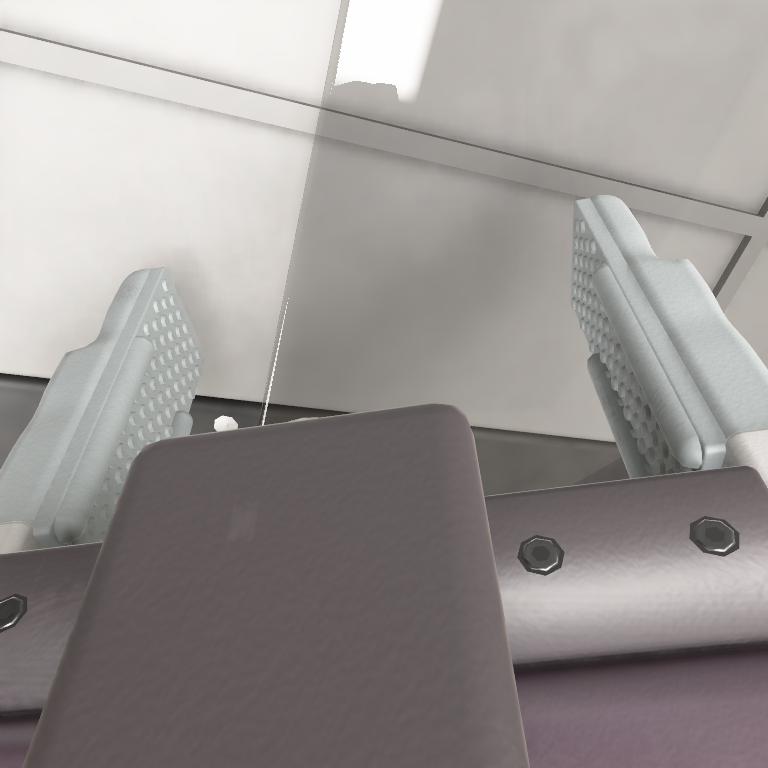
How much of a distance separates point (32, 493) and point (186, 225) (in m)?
0.090

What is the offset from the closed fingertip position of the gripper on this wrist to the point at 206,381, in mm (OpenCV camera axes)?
(-52, 24, 41)

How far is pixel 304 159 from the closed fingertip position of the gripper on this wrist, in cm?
3.9

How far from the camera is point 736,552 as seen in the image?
0.212 feet

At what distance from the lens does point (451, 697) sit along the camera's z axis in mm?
38

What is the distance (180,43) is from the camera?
0.146 meters

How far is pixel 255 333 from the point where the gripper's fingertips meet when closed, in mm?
51

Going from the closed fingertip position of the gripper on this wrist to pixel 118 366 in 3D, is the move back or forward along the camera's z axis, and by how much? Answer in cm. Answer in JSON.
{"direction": "back", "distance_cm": 3.2}

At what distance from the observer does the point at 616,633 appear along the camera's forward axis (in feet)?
0.199

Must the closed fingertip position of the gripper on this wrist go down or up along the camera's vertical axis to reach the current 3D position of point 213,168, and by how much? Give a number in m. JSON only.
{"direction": "up", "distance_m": 0.030}

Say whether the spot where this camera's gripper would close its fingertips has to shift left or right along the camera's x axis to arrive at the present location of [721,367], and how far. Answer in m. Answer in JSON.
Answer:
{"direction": "right", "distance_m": 0.053}

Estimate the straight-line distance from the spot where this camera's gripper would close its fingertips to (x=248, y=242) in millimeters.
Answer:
42

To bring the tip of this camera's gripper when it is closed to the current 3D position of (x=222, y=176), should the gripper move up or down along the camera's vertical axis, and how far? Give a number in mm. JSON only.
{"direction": "up", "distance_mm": 29}

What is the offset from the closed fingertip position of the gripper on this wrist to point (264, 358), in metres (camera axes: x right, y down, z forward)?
(-0.034, 0.017, 0.040)

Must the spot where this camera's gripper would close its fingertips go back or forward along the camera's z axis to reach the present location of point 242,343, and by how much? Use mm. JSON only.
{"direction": "forward", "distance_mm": 36}

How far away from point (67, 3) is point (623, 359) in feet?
0.452

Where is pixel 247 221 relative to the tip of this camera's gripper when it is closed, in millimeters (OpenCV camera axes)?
(-34, -19, 15)

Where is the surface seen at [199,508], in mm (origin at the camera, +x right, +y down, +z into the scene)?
(-15, 10, 52)

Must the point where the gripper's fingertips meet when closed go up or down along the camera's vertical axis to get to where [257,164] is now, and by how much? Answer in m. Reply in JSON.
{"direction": "up", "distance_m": 0.031}

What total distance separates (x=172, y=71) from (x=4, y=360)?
9.5 centimetres
